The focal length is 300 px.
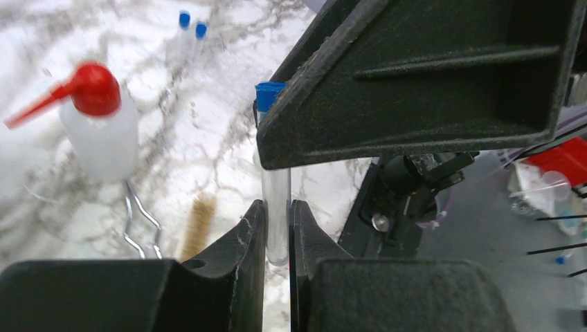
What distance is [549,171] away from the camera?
2.207 feet

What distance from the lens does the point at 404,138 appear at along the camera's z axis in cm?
8.8

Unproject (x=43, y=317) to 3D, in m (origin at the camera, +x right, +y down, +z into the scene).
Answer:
(-0.025, 0.015, 0.030)

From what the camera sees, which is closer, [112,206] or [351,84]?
[351,84]

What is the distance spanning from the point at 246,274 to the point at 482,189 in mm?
665

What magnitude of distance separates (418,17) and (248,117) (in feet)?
1.259

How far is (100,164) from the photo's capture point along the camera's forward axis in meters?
0.291

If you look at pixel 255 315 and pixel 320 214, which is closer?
pixel 255 315

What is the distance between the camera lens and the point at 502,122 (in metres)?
0.086

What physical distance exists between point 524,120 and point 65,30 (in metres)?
0.498

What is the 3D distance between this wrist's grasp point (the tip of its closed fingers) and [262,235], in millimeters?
42

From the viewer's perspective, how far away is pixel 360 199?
46.5cm

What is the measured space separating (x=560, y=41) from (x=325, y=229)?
14.44 inches

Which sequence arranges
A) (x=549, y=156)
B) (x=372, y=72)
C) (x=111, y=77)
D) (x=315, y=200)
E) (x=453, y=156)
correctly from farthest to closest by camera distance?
(x=549, y=156)
(x=315, y=200)
(x=453, y=156)
(x=111, y=77)
(x=372, y=72)

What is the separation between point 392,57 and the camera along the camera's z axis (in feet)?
0.260

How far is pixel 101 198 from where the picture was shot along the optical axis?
1.045 feet

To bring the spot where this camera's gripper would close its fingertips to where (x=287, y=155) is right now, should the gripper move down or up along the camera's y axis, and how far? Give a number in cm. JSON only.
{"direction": "up", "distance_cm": 2.3}

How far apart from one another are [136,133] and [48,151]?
0.114 metres

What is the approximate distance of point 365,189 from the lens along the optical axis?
47.7 cm

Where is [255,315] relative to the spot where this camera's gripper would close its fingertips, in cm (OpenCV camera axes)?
(-0.5, 2.4, -6.2)

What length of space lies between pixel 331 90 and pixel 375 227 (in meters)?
0.396

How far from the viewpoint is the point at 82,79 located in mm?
216

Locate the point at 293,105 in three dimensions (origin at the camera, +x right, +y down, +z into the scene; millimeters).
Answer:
(-1, -17, 82)

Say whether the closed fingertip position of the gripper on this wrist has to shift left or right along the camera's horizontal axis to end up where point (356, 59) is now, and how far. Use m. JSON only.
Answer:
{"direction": "right", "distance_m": 0.023}

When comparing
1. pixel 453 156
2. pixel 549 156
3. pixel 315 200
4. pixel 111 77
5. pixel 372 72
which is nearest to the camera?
pixel 372 72

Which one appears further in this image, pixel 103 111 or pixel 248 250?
pixel 103 111

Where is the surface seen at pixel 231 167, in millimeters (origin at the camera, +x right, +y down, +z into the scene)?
(-86, -2, 398)
